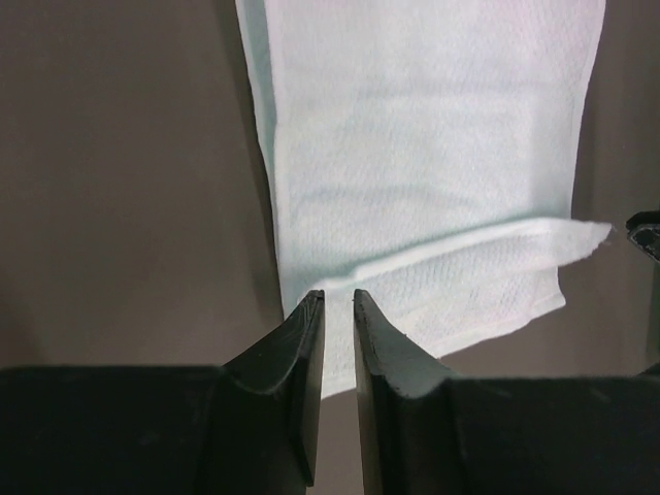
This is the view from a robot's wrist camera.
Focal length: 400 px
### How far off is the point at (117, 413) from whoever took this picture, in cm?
3.2 cm

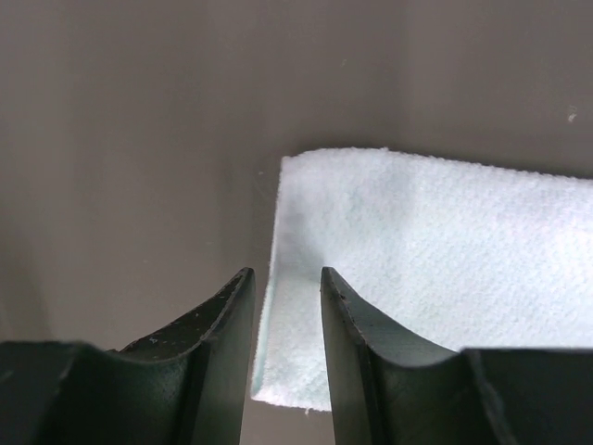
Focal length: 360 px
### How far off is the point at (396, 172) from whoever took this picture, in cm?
16.6 cm

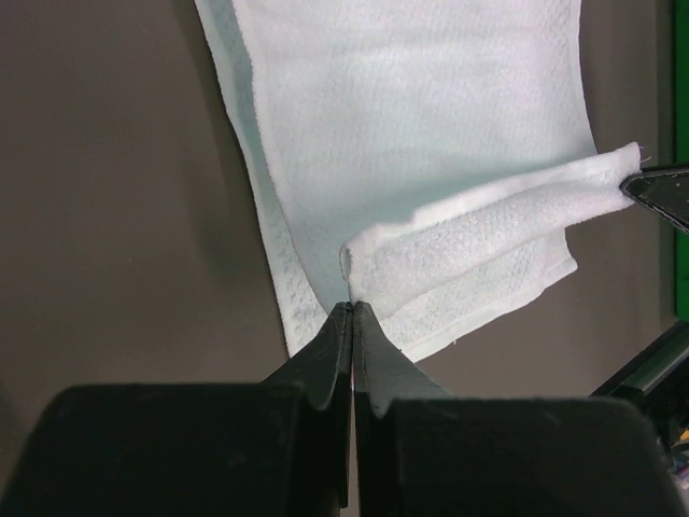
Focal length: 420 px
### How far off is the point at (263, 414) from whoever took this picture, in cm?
3.3 cm

